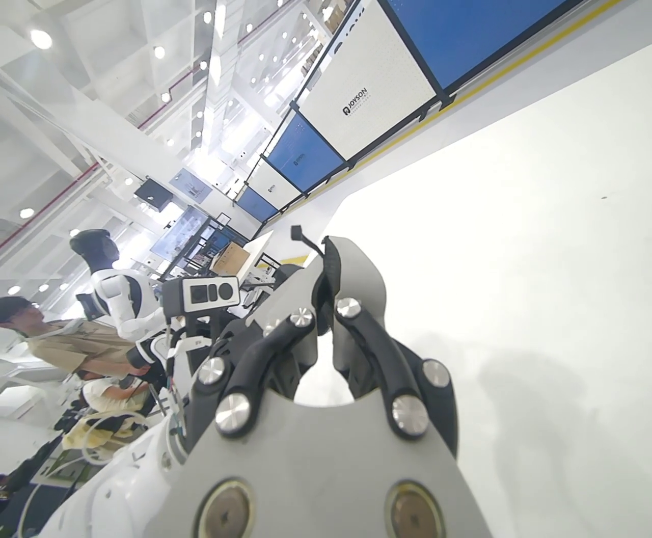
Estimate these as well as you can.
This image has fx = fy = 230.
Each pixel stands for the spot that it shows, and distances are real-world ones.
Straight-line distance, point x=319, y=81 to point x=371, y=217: 2.45 m.
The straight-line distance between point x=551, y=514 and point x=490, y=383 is 0.07 m.
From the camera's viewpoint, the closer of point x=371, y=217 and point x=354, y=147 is point x=371, y=217.
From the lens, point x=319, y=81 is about 2.30 m away.
